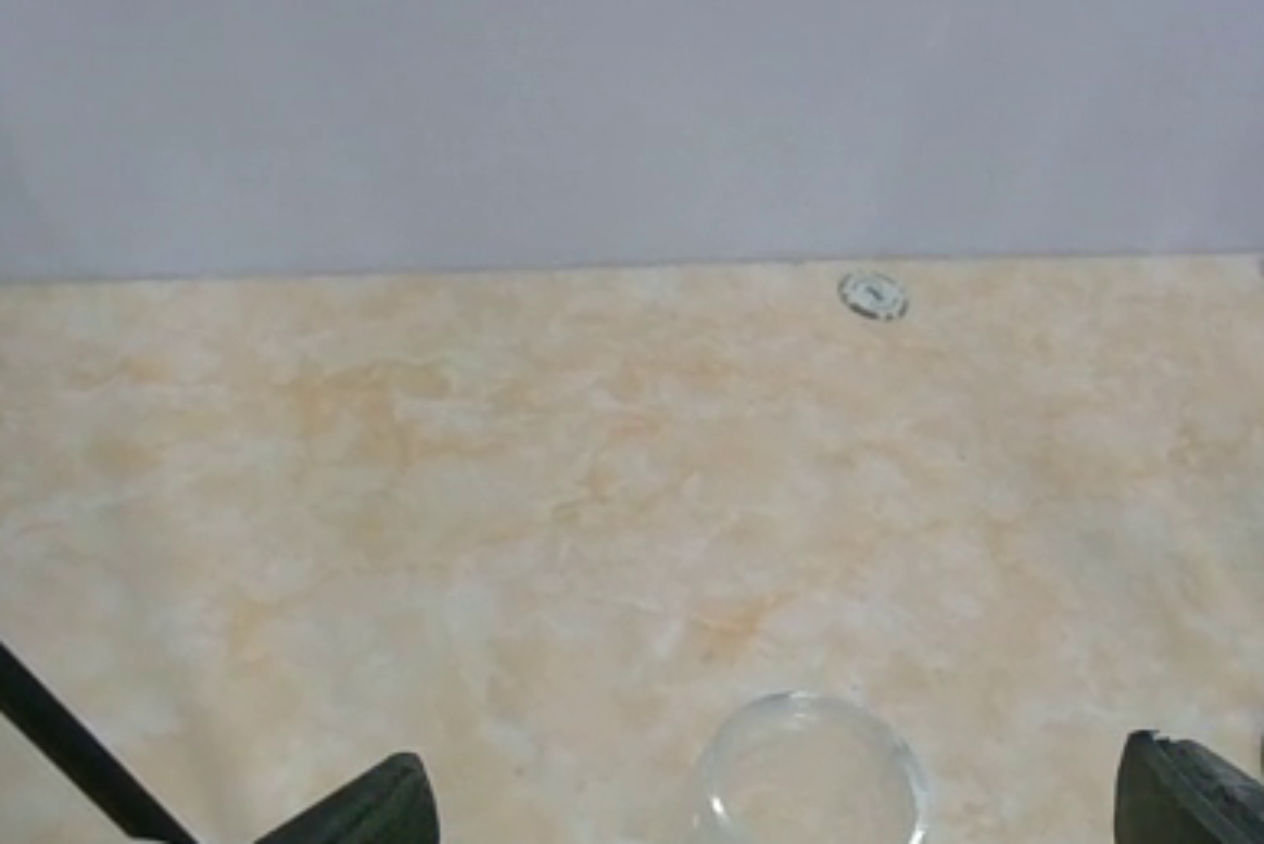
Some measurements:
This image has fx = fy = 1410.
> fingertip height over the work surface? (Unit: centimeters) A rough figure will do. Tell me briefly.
The tips are 35 cm up.
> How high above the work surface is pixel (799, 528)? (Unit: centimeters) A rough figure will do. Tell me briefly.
It's 0 cm up.
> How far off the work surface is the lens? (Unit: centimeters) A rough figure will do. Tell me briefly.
The camera is at 47 cm.
